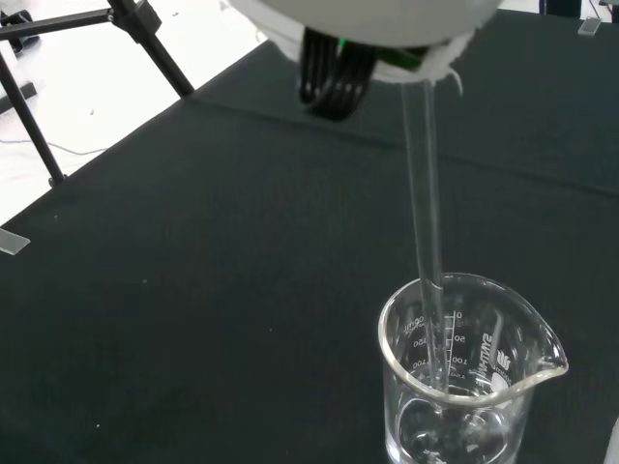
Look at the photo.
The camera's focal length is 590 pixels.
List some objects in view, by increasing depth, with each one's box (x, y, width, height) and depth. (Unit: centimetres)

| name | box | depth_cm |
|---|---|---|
| clear glass beaker | [378, 274, 190, 190] | 27.6 |
| black tripod | [0, 0, 193, 187] | 62.3 |

